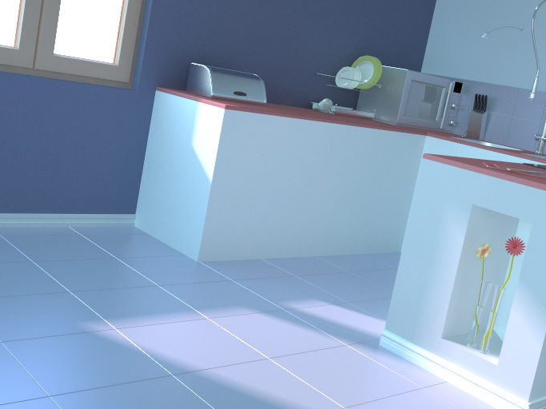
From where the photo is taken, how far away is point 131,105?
3.58 m

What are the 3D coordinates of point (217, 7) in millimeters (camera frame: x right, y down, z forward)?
(-296, -1058, 3757)

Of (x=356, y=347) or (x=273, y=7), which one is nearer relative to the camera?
(x=356, y=347)

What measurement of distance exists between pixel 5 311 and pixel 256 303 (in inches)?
39.3

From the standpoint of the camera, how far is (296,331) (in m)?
2.70

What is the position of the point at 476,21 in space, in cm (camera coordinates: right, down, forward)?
(136, -122, 468)

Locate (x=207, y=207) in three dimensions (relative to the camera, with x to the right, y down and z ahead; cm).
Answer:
(-31, 1, 330)

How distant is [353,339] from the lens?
274 centimetres

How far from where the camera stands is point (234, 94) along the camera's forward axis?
11.8 feet

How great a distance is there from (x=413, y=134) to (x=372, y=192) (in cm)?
45

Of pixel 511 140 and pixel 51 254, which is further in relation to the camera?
pixel 511 140

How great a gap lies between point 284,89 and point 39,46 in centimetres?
152

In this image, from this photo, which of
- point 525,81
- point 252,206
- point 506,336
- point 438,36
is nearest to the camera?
point 506,336

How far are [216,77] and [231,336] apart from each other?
1495 millimetres

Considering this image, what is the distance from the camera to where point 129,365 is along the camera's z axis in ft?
7.07

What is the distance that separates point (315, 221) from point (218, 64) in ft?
3.32

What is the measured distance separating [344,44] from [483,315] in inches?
89.7

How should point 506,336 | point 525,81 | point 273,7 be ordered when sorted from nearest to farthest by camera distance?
point 506,336 < point 273,7 < point 525,81

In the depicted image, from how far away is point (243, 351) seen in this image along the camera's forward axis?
2.43 m

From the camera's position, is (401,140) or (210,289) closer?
(210,289)

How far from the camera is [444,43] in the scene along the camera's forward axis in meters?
4.86

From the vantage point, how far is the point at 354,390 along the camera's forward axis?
229cm

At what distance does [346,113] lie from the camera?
427 centimetres
